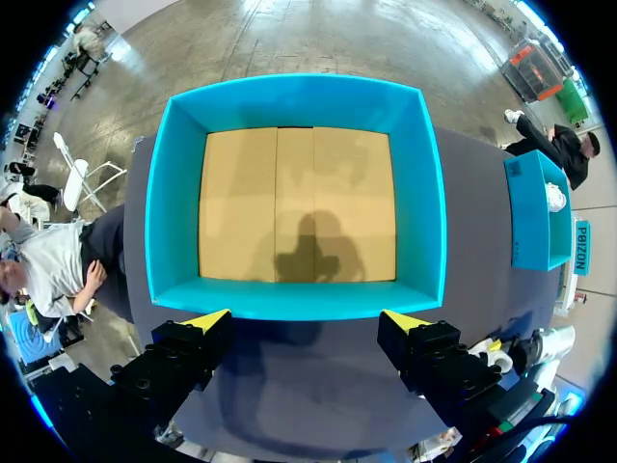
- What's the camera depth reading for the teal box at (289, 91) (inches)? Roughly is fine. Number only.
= 9
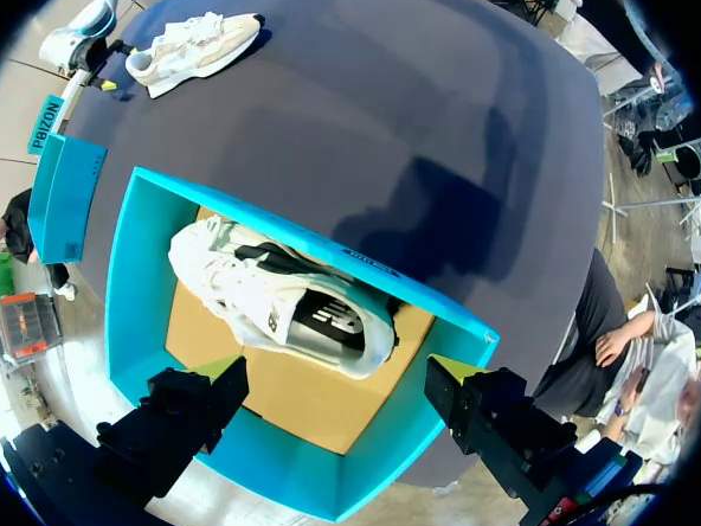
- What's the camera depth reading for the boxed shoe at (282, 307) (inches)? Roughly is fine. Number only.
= 8
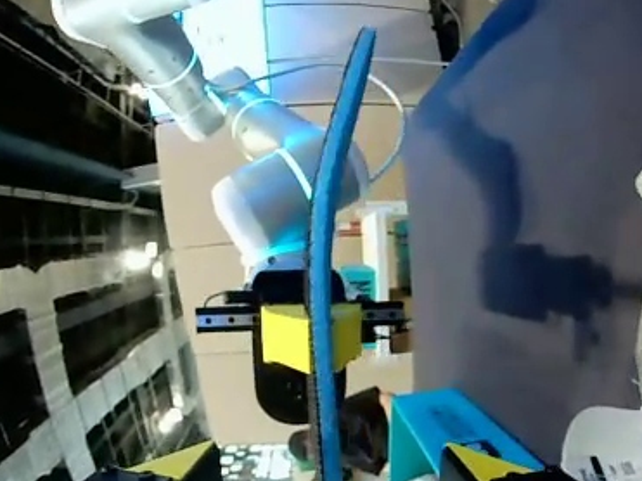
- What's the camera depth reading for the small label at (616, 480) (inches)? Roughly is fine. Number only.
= 4
